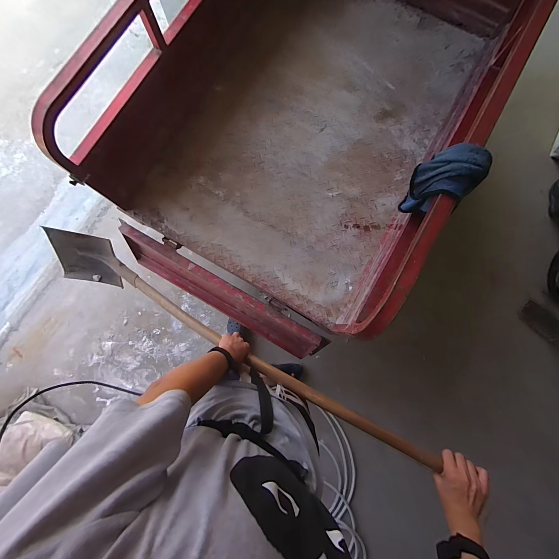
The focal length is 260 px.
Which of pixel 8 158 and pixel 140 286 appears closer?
pixel 140 286

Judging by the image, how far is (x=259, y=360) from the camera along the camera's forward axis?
70.3cm

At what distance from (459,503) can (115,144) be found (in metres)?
1.381

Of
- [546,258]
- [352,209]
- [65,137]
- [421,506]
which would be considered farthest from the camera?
[65,137]

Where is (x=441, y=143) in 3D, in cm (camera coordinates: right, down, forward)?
(64.0, -53.5, 102.8)

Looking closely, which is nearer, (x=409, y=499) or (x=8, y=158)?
(x=409, y=499)

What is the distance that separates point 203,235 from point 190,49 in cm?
66.0

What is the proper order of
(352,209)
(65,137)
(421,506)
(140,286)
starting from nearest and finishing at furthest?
(140,286)
(352,209)
(421,506)
(65,137)

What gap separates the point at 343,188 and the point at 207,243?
23.12 inches

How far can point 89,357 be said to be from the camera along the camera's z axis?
59.46 inches

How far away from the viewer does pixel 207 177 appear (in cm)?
108.1

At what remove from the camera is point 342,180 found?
41.84 inches

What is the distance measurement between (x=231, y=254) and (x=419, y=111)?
1.021 m

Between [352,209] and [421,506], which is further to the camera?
[421,506]

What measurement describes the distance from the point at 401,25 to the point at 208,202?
4.020ft

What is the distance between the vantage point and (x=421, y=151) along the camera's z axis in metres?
1.077

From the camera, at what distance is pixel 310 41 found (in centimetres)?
117.9

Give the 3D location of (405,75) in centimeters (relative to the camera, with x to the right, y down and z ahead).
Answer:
(56.2, -91.0, 116.3)

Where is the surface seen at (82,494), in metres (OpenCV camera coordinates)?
(-0.131, 0.143, 0.174)

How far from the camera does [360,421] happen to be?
0.629 meters

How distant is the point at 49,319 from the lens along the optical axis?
1.581 metres

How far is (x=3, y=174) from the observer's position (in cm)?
177.2

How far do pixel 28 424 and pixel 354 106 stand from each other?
2.246 meters
